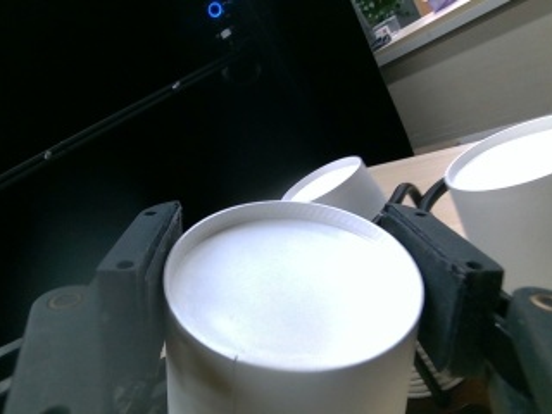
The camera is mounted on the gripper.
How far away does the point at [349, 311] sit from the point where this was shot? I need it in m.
0.078 m from the camera.
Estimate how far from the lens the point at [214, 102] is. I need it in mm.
Close to 1488 mm.
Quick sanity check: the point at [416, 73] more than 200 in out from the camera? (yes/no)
No
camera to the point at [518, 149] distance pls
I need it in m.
The camera is 0.155 m from the point at [518, 149].
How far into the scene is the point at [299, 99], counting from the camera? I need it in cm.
Close to 156.0 cm.
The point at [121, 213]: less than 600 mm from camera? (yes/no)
No
